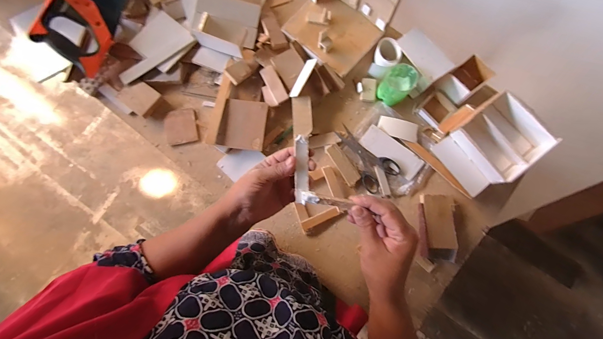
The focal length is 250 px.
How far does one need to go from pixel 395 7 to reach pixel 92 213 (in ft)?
5.475

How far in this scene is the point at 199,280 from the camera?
0.316 meters

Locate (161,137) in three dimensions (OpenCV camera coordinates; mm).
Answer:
(-296, -67, 537)

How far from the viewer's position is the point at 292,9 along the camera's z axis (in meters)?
0.592

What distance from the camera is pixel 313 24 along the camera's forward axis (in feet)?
1.814

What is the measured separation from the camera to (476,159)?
0.491m

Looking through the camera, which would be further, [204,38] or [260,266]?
[204,38]

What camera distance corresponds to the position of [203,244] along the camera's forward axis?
356 millimetres

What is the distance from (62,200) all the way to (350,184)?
1.647 metres

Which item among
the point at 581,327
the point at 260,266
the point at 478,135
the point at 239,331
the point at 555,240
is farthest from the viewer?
the point at 555,240

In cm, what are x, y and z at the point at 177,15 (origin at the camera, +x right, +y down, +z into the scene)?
(-27.1, -33.5, 55.5)

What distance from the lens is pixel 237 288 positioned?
0.308 m

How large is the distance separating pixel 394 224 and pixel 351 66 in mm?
377

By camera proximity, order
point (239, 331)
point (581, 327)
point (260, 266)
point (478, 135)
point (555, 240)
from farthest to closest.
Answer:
point (555, 240) → point (581, 327) → point (478, 135) → point (260, 266) → point (239, 331)

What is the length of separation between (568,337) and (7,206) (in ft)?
10.149

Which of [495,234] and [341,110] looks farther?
[495,234]

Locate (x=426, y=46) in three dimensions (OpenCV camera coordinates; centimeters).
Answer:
(25.2, -24.7, 51.2)

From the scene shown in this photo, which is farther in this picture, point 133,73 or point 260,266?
point 133,73

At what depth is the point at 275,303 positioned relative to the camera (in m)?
0.301

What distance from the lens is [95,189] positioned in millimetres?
1407

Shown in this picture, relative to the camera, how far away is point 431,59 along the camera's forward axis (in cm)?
50.5

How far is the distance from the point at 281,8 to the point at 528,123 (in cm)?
56.0

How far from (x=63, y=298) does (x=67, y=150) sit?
1594 mm
